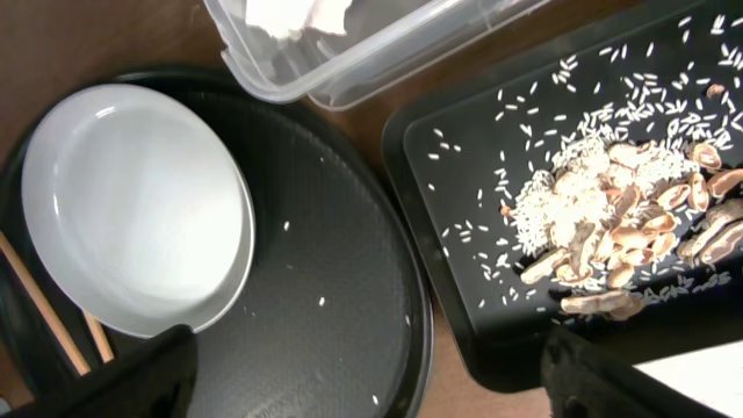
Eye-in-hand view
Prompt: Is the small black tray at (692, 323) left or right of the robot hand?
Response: right

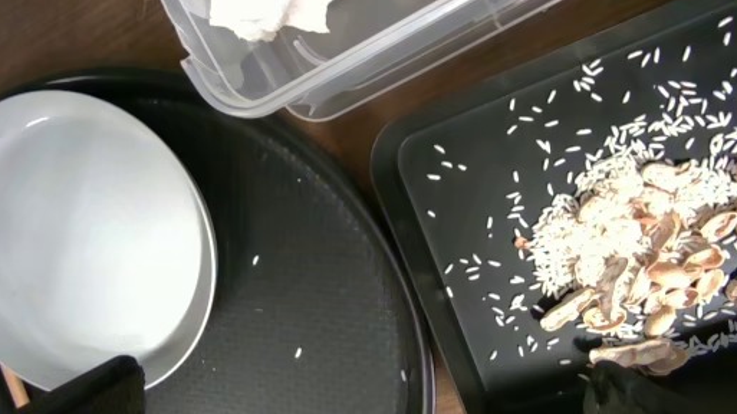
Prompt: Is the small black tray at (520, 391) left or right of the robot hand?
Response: right

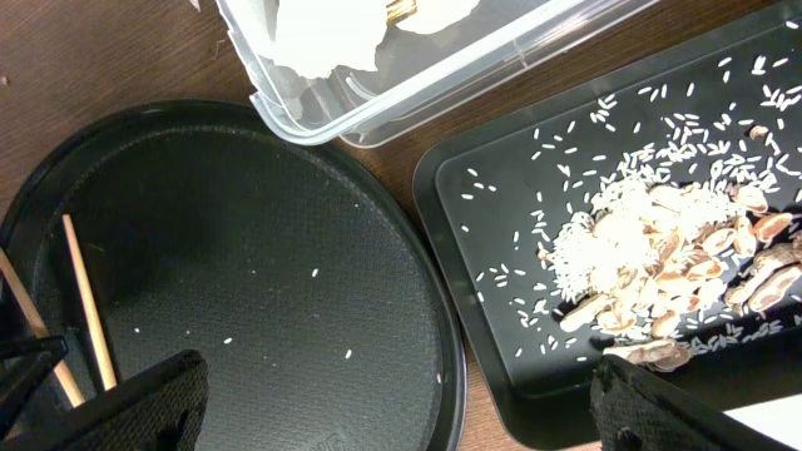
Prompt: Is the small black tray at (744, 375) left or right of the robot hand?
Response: right

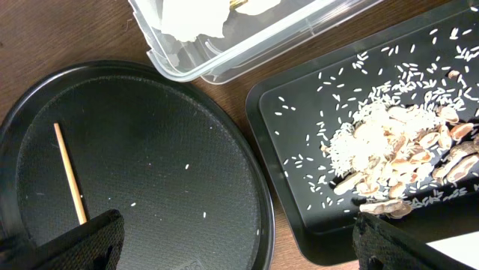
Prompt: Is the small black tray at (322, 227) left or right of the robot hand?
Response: right

